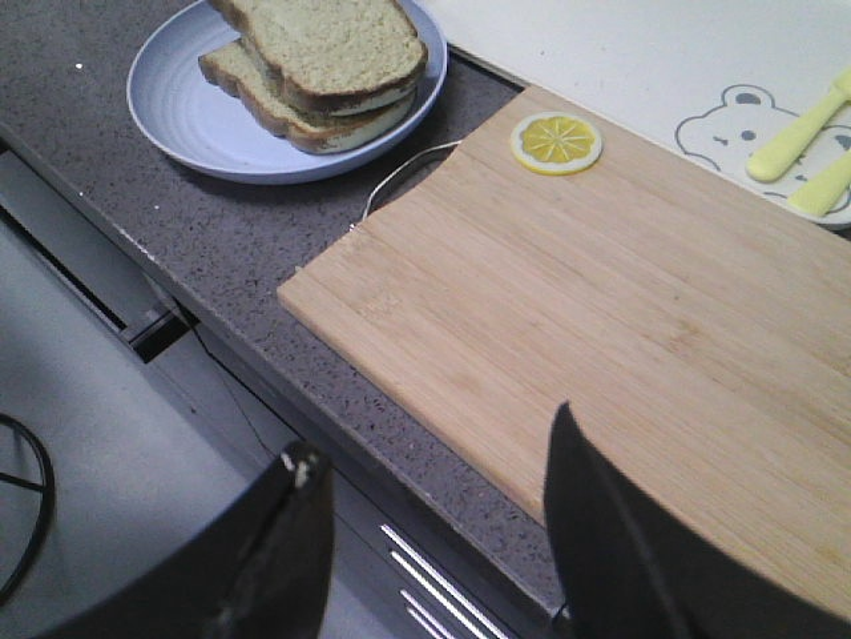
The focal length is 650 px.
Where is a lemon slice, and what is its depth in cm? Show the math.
Position in the image: (553, 143)
Opposite edges: (511, 143), (601, 143)
Span in the image = 601 - 511 = 90 px
Physical span ≈ 5.7 cm
Depth = focal length × physical span / span in the image = 650 × 5.7 / 90 = 41.2 cm
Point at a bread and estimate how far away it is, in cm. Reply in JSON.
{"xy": [338, 56], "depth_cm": 43.0}
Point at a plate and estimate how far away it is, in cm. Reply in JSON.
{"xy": [202, 127], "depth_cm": 47.5}
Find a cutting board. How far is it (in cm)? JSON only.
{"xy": [636, 289], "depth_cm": 35.8}
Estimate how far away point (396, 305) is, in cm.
35.9
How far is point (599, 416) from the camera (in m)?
0.316
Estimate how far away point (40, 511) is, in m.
1.175
